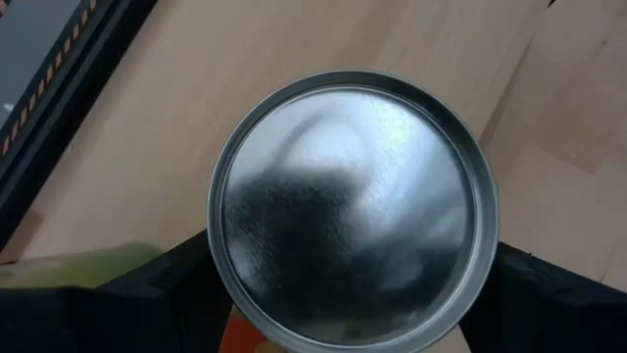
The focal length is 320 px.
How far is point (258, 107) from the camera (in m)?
0.083
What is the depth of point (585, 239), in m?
0.204
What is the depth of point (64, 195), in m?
0.233
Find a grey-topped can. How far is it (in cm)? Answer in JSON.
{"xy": [354, 205], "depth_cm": 7.8}
